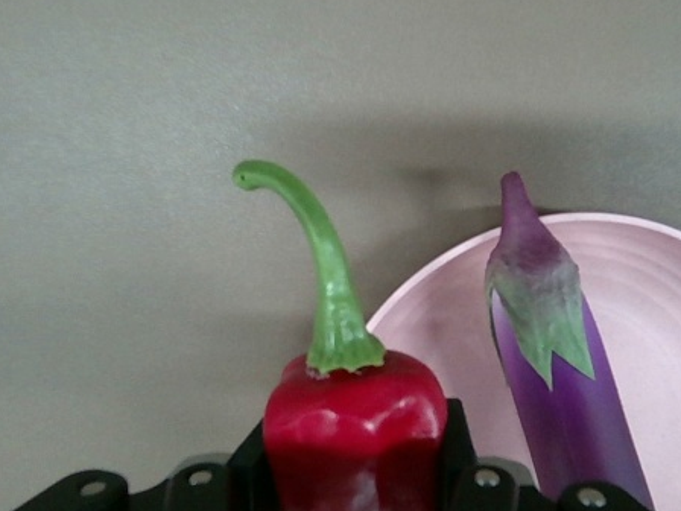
camera proximity the surface at 300,291 vs the chili pepper at 354,467	The chili pepper at 354,467
more remote of the surface at 365,476 and the surface at 202,382	The surface at 202,382
farther from lens, the surface at 215,198 or the surface at 534,262	The surface at 215,198
estimated 3D distance, the chili pepper at 354,467 to the surface at 365,476	0.3 centimeters
distance from camera to the surface at 417,174	23.7 centimeters
viewer distance to the surface at 265,31	23.1 centimeters
3D distance between the surface at 417,174 and the surface at 202,382	12.5 centimeters
